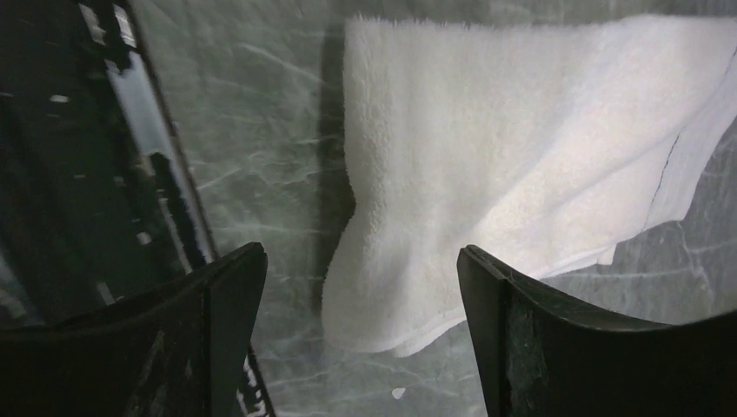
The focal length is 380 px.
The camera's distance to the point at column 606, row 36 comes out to 7 in.
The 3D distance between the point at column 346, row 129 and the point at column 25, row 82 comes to 4 in.
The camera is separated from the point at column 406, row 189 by 6 in.
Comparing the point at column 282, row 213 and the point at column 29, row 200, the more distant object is the point at column 282, row 213.
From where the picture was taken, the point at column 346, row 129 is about 6 in away.
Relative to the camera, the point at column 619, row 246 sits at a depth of 12 in.
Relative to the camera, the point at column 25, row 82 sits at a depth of 5 in.
